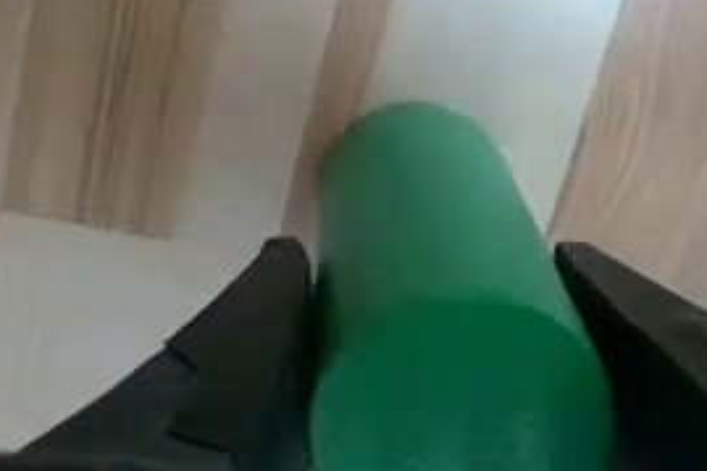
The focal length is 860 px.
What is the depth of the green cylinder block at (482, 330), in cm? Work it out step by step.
Actual size ≈ 2.4 cm
Endpoints: (324, 330), (584, 330)
Size in pixels = 584 − 324 = 260 px
Depth = focal length × actual size / size in pixels = 860 × 2.4 / 260 = 7.9 cm
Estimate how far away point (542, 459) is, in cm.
8.0
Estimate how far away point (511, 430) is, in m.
0.080
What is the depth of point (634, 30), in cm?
13.4
